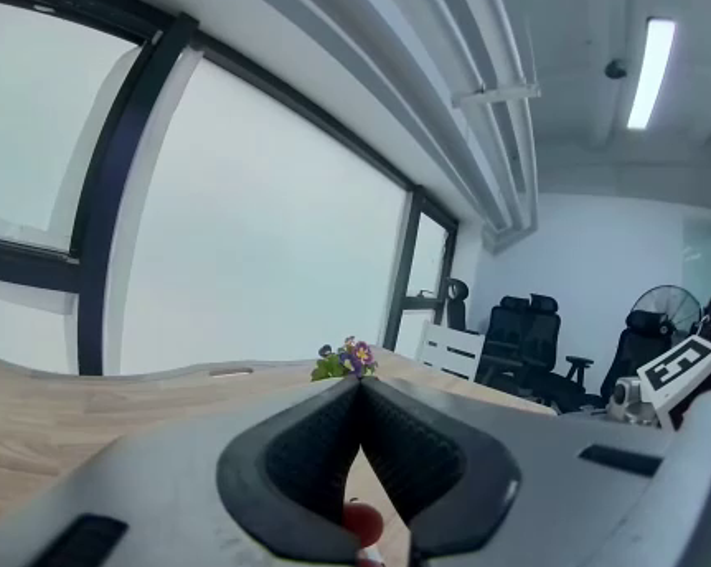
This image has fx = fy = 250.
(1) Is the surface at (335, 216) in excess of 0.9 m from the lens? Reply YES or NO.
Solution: YES
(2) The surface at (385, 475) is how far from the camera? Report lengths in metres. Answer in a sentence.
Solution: Its depth is about 0.09 m.
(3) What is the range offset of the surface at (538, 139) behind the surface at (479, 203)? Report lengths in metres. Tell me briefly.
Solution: By about 0.55 m.
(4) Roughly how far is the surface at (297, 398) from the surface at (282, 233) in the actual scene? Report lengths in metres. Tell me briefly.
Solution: 1.04 m
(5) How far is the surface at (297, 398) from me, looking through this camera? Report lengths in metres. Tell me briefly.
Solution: Roughly 0.09 m from the viewpoint.
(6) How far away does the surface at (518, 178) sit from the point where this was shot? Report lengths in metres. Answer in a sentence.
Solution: It's about 1.80 m away.
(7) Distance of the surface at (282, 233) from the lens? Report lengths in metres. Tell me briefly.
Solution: Close to 1.05 m.
